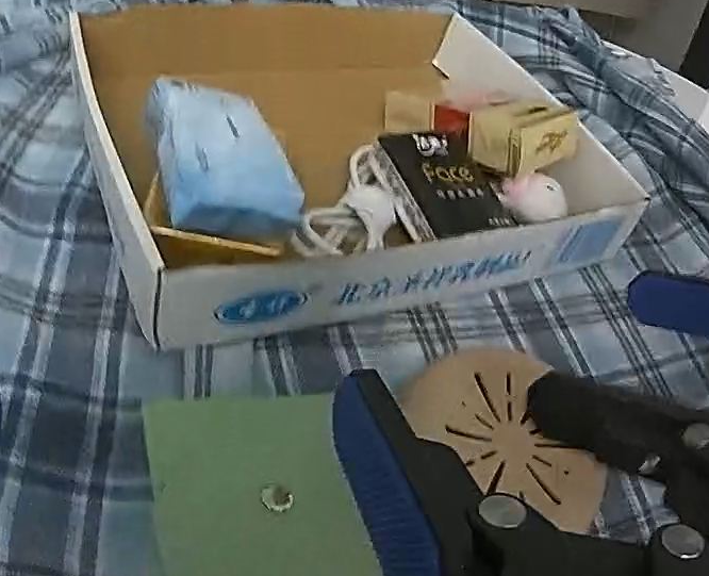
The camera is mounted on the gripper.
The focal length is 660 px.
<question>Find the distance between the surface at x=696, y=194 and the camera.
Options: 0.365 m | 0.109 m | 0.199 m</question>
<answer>0.365 m</answer>
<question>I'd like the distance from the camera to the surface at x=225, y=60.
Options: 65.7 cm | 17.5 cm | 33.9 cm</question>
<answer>33.9 cm</answer>
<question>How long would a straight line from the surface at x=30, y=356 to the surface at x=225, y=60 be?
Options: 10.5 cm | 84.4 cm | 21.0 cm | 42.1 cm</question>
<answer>21.0 cm</answer>
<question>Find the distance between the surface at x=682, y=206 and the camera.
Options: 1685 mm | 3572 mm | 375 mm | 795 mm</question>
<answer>375 mm</answer>
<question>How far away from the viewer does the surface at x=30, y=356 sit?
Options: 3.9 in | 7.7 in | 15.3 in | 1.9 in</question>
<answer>7.7 in</answer>
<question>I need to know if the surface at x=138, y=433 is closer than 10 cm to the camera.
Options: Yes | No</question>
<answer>No</answer>
